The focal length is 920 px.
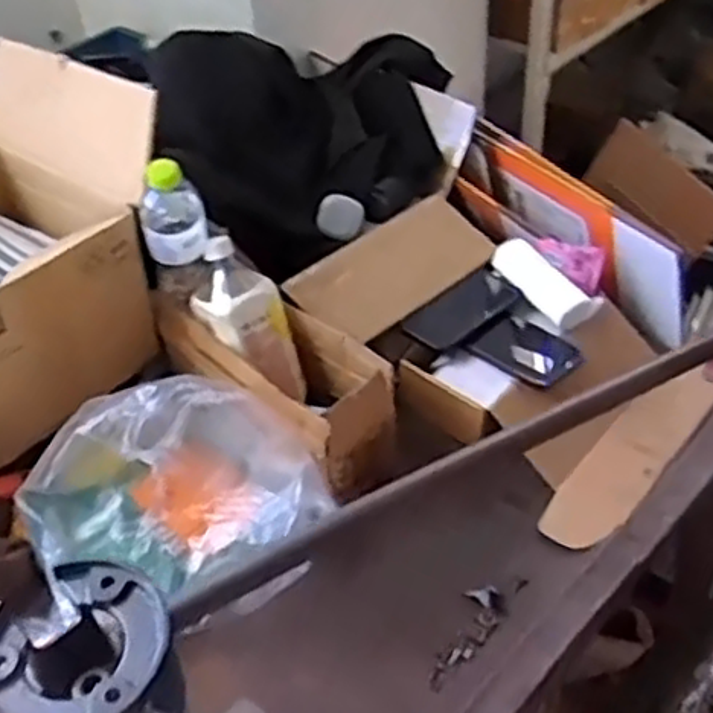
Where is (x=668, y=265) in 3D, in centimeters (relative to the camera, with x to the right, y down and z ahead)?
(38.1, -11.1, 112.7)

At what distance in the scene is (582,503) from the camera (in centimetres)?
105.0

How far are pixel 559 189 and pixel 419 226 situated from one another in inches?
7.68

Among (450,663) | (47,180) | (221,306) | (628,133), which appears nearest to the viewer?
(450,663)

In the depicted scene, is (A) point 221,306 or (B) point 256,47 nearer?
(A) point 221,306

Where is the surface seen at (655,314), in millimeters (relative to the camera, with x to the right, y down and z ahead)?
(385, -54, 1187)

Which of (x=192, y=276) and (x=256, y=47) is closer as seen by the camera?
(x=192, y=276)

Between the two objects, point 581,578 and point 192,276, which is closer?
point 581,578

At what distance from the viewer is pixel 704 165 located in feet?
8.72

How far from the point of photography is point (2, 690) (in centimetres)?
34.9

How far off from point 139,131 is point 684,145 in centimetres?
214.6

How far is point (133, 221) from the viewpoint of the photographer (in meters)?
0.98

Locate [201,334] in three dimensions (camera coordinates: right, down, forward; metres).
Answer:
(-0.170, -0.025, 1.013)

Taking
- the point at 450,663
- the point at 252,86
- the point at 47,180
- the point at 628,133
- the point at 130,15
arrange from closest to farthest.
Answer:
the point at 450,663 → the point at 47,180 → the point at 252,86 → the point at 130,15 → the point at 628,133

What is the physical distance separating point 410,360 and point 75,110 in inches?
18.61

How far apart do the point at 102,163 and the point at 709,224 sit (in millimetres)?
1744

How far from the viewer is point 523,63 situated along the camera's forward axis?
2278mm

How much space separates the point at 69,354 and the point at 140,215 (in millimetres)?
170

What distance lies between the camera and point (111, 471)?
97.5 cm

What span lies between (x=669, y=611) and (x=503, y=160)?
29.56 inches

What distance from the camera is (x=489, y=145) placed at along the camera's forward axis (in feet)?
4.21

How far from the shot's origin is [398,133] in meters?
1.29

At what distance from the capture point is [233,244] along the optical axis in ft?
3.29
